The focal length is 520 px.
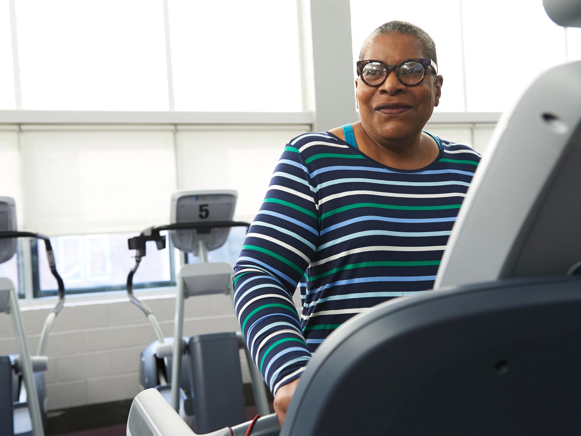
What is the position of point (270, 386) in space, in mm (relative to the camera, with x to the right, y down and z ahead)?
(-23, 188, 578)

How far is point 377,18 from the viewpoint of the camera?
490 centimetres

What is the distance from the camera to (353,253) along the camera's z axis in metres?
0.82

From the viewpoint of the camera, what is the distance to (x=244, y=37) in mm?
4492

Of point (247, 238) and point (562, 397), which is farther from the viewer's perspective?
point (247, 238)

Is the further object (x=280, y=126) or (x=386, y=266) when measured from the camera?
(x=280, y=126)

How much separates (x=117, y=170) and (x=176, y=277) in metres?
1.29

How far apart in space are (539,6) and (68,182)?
178 inches

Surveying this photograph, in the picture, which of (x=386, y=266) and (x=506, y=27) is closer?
(x=386, y=266)

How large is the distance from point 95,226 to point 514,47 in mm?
4282

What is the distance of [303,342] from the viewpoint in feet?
2.02

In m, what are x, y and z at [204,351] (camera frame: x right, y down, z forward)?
(-0.44, 0.69, 2.67)

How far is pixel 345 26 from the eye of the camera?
4.39 metres

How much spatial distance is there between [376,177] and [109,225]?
3.56 metres

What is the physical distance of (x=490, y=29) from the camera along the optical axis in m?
5.10

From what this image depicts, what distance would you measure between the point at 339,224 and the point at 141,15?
405 cm

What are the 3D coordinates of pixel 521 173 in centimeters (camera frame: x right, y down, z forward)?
(15, -3, 33)

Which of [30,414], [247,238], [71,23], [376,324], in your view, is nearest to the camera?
[376,324]

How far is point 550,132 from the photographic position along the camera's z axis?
31 cm

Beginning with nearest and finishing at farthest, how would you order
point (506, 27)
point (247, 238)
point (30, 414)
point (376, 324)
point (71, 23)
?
point (376, 324)
point (247, 238)
point (30, 414)
point (71, 23)
point (506, 27)

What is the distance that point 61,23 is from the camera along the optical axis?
13.5 ft

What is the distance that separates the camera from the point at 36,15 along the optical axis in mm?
4060

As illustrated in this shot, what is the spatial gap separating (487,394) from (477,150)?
5.04m
